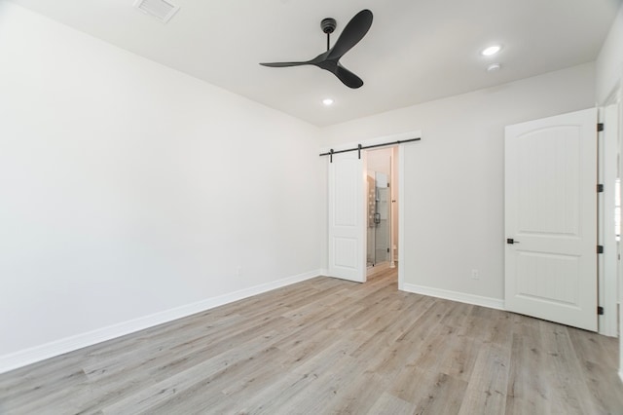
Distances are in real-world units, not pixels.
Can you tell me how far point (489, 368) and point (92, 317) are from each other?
3.59 meters

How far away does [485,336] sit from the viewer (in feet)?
8.77

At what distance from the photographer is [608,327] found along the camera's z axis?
8.76 ft

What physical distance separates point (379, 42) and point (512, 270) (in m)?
3.10

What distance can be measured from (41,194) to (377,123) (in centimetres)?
440

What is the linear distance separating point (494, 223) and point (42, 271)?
4.95 metres

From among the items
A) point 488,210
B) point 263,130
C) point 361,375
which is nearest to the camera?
point 361,375

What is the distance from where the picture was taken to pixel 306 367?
2.16 metres

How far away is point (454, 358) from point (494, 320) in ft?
3.93

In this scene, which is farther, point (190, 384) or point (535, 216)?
point (535, 216)

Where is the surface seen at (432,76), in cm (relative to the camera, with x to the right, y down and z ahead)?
(150, -162, 325)

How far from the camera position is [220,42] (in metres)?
2.65

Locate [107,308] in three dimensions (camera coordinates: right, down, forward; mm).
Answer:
(-2045, 1010, 2637)

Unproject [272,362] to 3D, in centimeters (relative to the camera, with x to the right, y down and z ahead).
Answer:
(-33, 132, 223)

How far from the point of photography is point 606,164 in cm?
272

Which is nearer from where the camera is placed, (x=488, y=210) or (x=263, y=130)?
(x=488, y=210)

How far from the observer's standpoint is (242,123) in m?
3.90

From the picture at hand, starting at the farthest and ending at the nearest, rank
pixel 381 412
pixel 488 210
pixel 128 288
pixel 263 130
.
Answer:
pixel 263 130 > pixel 488 210 > pixel 128 288 > pixel 381 412

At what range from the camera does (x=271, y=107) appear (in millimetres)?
4309

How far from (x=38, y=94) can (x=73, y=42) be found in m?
0.60

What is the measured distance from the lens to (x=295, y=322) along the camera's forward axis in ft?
9.89

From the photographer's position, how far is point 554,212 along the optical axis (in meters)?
3.00
